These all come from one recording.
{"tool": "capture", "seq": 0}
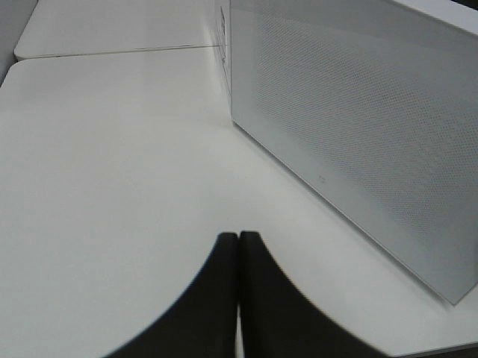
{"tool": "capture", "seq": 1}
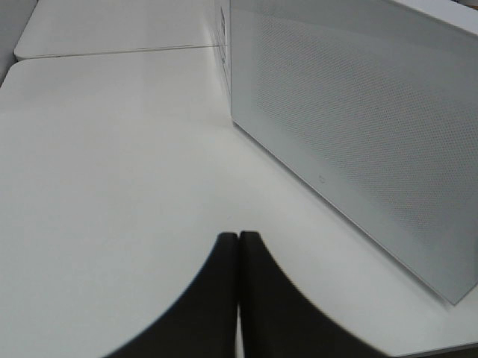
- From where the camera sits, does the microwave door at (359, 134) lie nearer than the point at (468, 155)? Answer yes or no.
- no
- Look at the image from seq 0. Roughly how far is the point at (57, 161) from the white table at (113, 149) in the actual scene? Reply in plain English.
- 7.1 centimetres
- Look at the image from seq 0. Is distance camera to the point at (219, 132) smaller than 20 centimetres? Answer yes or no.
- no
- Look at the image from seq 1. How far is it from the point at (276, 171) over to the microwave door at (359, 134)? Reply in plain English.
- It's about 15.3 centimetres.
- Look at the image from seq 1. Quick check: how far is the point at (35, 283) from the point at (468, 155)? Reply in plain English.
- That's roughly 40.5 centimetres.
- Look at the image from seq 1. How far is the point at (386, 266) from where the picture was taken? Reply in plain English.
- Roughly 38.8 centimetres.
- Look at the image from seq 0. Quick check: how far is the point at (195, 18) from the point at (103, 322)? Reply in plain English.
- I get 59.4 centimetres.
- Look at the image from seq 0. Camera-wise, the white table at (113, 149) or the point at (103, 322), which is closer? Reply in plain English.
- That would be the point at (103, 322).
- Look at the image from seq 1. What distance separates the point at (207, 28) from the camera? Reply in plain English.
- It's 71.8 centimetres away.
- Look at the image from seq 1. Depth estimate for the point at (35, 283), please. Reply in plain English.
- 37.6 centimetres from the camera.
